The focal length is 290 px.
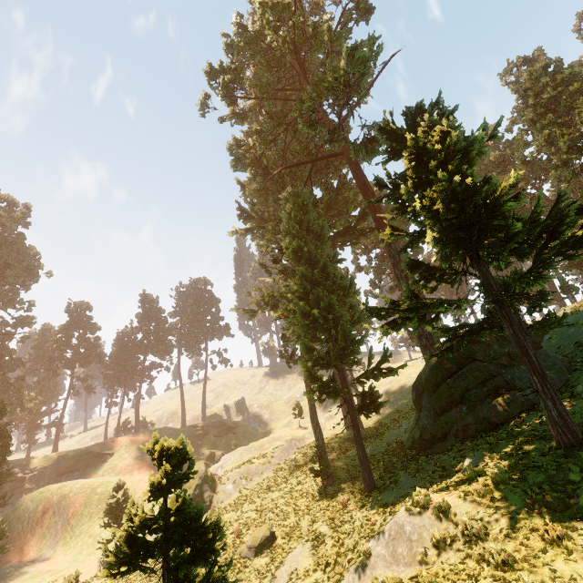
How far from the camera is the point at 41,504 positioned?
35125 mm

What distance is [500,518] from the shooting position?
808 cm

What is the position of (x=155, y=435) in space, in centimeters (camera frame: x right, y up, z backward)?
(-370, -392, -792)

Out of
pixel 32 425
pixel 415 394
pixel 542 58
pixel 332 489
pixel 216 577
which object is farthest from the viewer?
pixel 32 425

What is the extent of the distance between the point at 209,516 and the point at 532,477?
9615 millimetres

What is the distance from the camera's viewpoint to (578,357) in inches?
666

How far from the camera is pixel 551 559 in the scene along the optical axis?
6188mm

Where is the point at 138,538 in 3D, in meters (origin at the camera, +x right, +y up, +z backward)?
(-3.29, -5.30, -6.24)

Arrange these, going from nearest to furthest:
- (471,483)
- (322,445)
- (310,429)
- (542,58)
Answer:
(471,483) < (322,445) < (310,429) < (542,58)

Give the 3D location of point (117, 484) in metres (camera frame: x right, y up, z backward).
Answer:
(-16.66, -18.50, -27.98)

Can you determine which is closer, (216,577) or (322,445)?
(216,577)

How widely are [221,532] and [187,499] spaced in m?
1.40

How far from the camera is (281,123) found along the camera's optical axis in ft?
107

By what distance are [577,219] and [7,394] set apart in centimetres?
7129

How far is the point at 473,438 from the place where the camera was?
16734 millimetres

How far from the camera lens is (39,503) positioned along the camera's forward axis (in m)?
35.2

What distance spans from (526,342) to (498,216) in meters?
4.81

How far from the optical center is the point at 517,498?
27.6 feet

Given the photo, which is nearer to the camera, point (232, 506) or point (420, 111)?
point (420, 111)

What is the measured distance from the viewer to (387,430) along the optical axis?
29516 millimetres

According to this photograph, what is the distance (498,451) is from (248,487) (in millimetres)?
24394

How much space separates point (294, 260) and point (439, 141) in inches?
543
